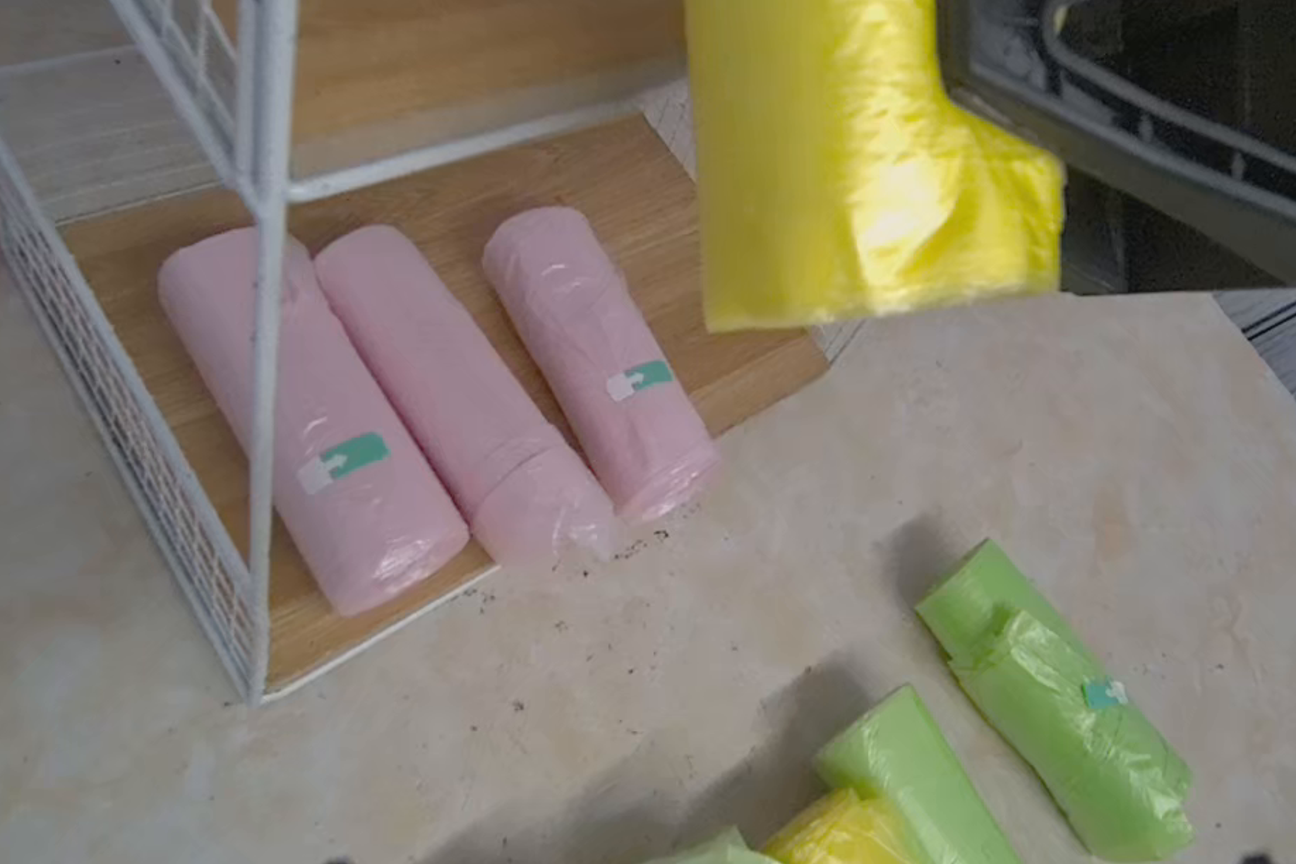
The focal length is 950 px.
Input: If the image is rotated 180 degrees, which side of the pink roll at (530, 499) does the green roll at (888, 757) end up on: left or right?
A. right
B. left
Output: B. left
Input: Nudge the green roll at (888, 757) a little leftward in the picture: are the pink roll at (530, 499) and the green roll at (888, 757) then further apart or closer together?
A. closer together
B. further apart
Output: A. closer together
